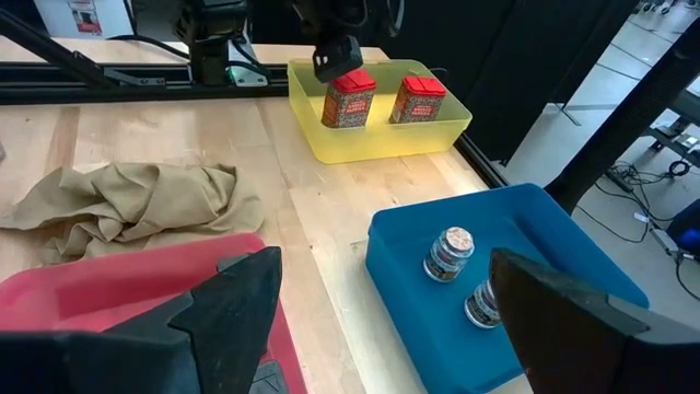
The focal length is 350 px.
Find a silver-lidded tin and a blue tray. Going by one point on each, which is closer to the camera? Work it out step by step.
Silver-lidded tin: at (451, 252), depth ~ 37.1 cm
Blue tray: at (511, 217), depth ~ 48.8 cm
Depths: 37.1 < 48.8
Closer: silver-lidded tin
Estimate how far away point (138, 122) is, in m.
0.478
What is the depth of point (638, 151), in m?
2.472
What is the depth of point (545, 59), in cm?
151.0
